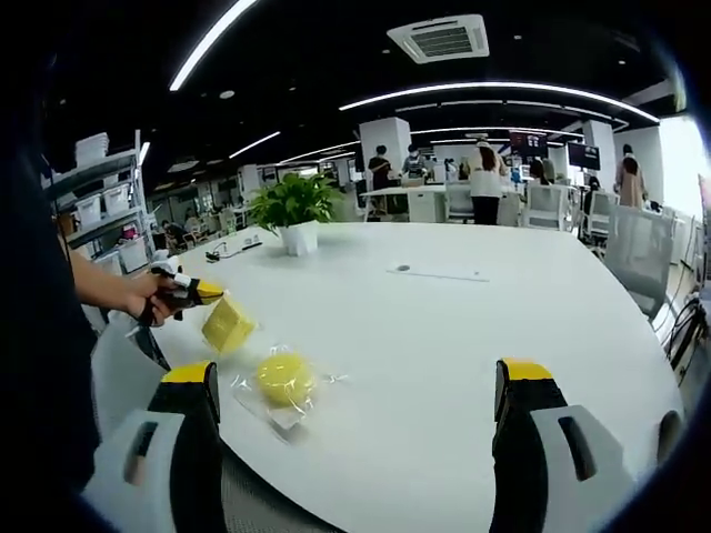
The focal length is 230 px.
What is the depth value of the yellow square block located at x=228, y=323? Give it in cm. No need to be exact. The depth of the yellow square block located at x=228, y=323 is 33 cm.
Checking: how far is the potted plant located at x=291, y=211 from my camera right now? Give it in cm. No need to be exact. Measured from the camera, the potted plant located at x=291, y=211 is 79 cm away.
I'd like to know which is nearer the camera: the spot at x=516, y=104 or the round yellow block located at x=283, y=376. From the camera's viewpoint, the closer of the spot at x=516, y=104 and the round yellow block located at x=283, y=376 is the round yellow block located at x=283, y=376.
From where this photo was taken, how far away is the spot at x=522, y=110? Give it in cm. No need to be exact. The depth of the spot at x=522, y=110 is 372 cm.
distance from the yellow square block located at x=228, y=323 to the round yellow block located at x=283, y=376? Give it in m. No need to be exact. The estimated distance from the round yellow block located at x=283, y=376 to the yellow square block located at x=228, y=323 is 0.13 m.
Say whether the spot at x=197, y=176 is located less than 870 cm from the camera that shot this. Yep.
